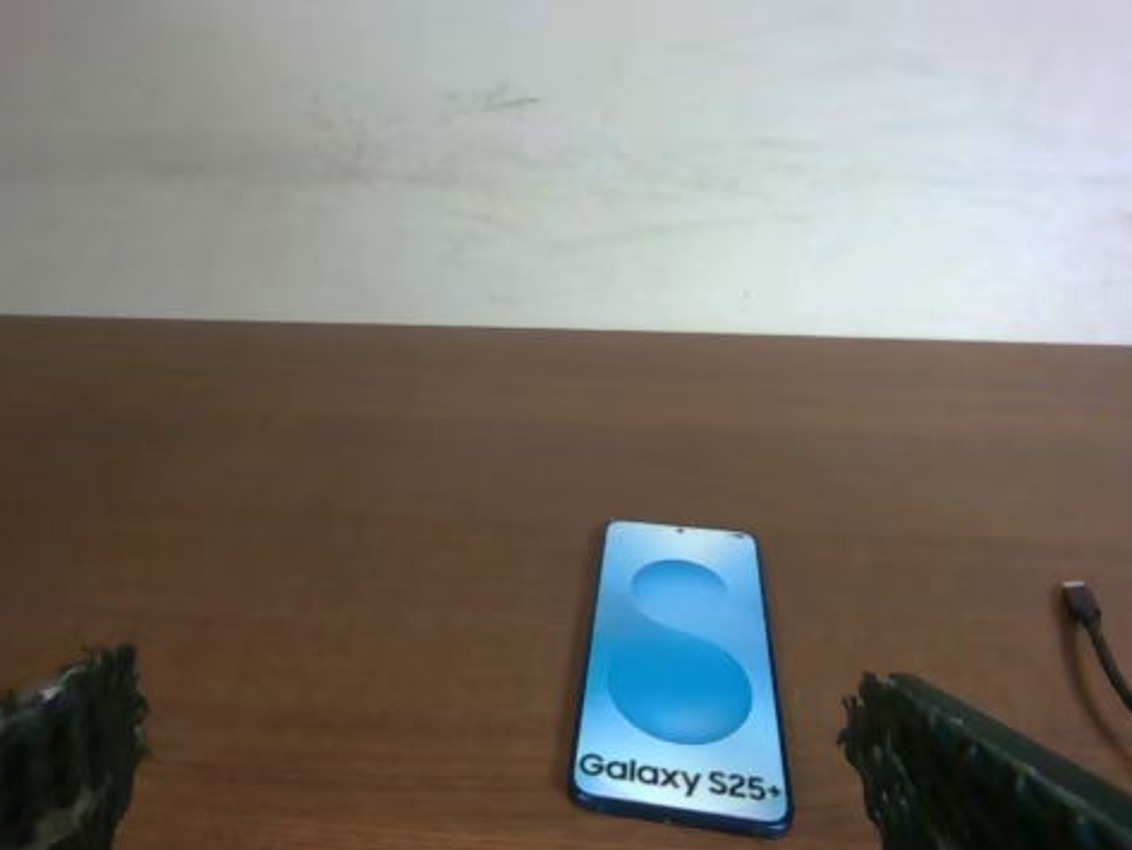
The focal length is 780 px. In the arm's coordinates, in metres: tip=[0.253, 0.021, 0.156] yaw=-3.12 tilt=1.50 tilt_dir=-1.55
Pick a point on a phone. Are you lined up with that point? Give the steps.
Phone: at (678, 738)
Where the gripper would land if it went straight down: below the picture
Error right in the picture ≈ 0.061 m
Error up in the picture ≈ 0.126 m
Picture right, in the arm's axes = (cos(yaw), sin(yaw)) = (cos(-3.12), sin(-3.12)) = (-1.000, -0.022)
Picture up, in the arm's axes = (-sin(yaw), cos(yaw)) = (0.022, -1.000)
Move = error right · picture right + error up · picture up = 0.061 · (-1.000, -0.022) + 0.126 · (0.022, -1.000) = (-0.058, -0.127) m
New position = tip + move = (0.253, 0.021) + (-0.058, -0.127) = (0.195, -0.106) m
Distance to move = √((-0.058)² + (-0.127)²) = 0.140 m
Lined up (within 0.02 m)? 0.140 ≥ 0.02, so no
